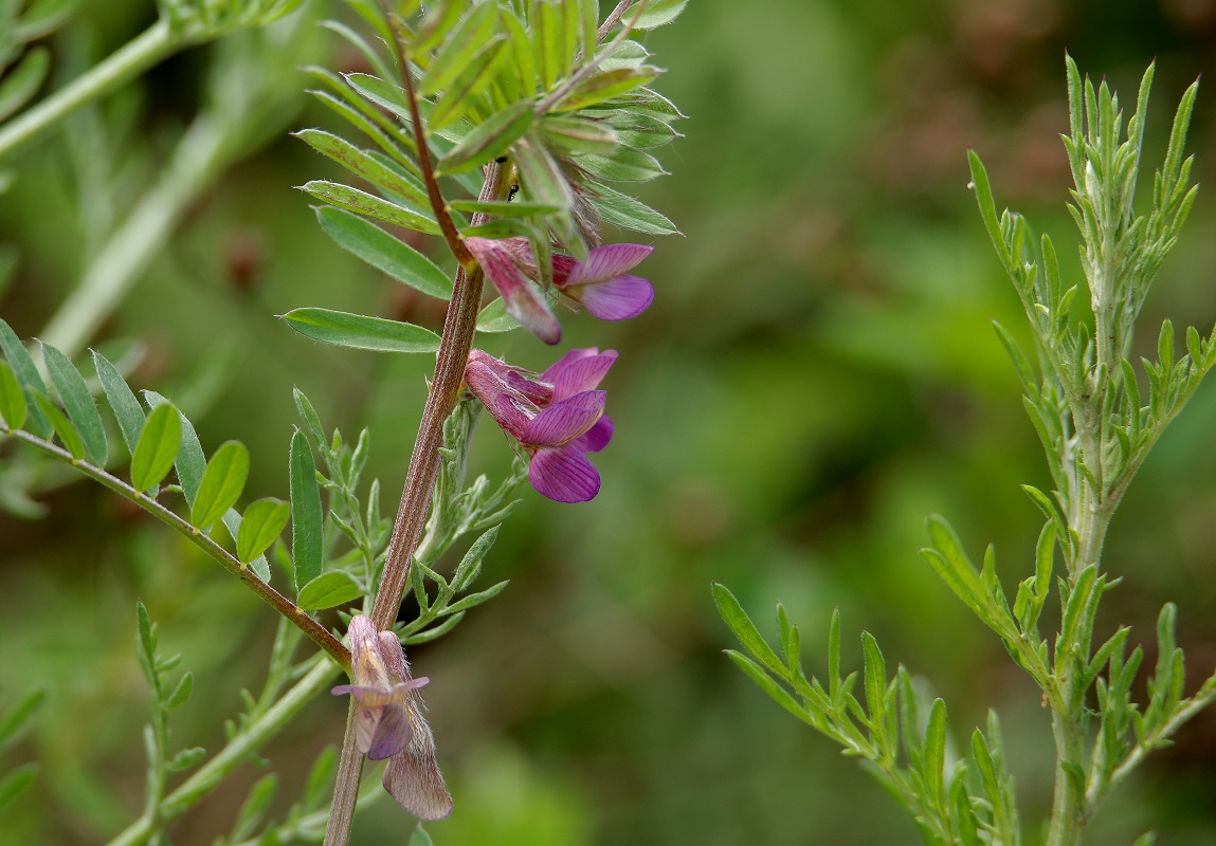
The narrow green leaflet at (x=305, y=512) has a depth from the camera of 0.188 m.
From the viewpoint of this photo, the flower petal at (x=515, y=290) is 0.172 m away.
The narrow green leaflet at (x=305, y=512) and pixel (x=547, y=189) are 0.046 m apart.
